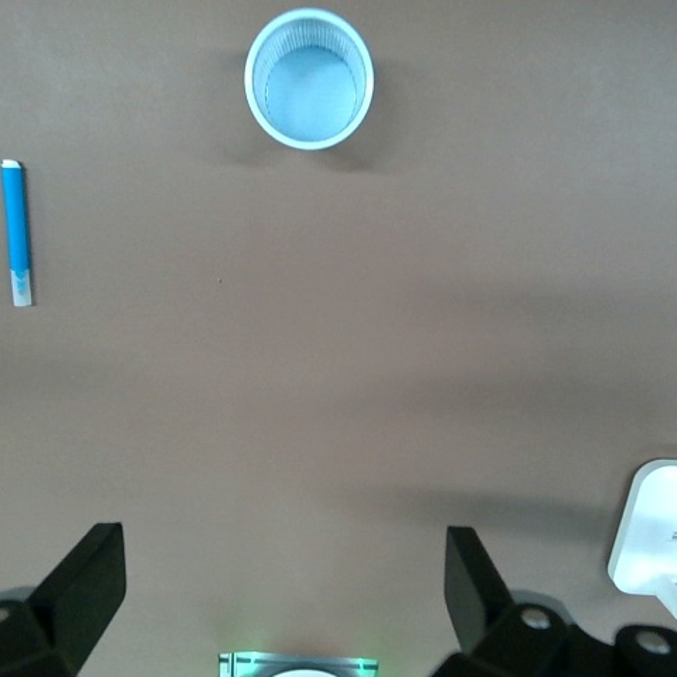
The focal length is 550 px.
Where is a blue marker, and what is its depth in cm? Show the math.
Pixel: (17, 230)
Edges: (11, 159), (23, 307)
Size in pixels = sqrt((23 - 11)**2 + (307 - 159)**2) = 148 px
Physical size ~ 13.4 cm
Depth = focal length * physical size / size in pixels = 550 * 13.4 / 148 = 49.8 cm
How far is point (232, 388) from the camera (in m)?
0.552
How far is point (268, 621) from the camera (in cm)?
64.5
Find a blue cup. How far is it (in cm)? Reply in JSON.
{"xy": [309, 76], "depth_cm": 46.1}
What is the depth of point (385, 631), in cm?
65.0
